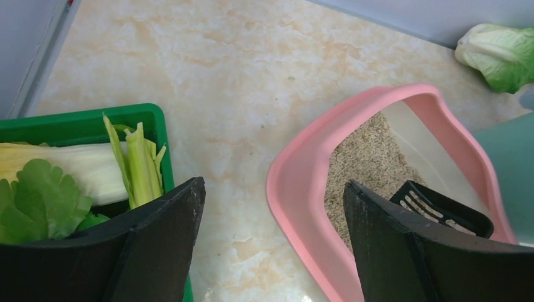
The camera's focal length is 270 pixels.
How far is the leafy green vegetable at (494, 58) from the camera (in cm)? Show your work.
True span: about 11.9 cm
Edge pixels: (492, 89), (497, 25)
Span in pixels = sqrt((497 - 492)^2 + (89 - 25)^2) = 64 px
Distance = focal length * true span / span in pixels = 270 * 11.9 / 64 = 50.2 cm
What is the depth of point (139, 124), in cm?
30.6
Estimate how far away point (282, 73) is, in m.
0.469
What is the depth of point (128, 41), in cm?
42.2
